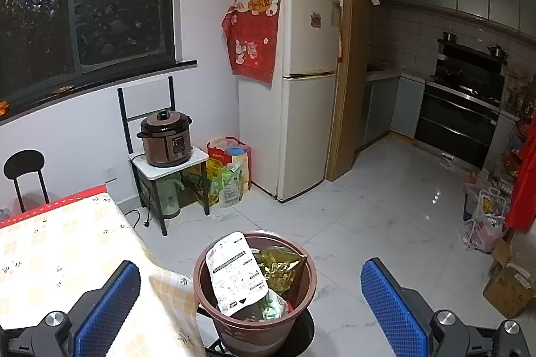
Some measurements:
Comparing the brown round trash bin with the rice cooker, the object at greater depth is the rice cooker.
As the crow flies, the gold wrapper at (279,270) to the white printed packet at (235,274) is 9.7 centimeters.
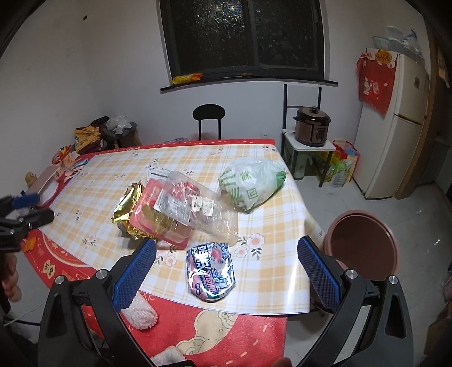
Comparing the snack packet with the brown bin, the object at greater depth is the brown bin.
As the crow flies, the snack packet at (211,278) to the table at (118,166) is 68.2 centimeters.
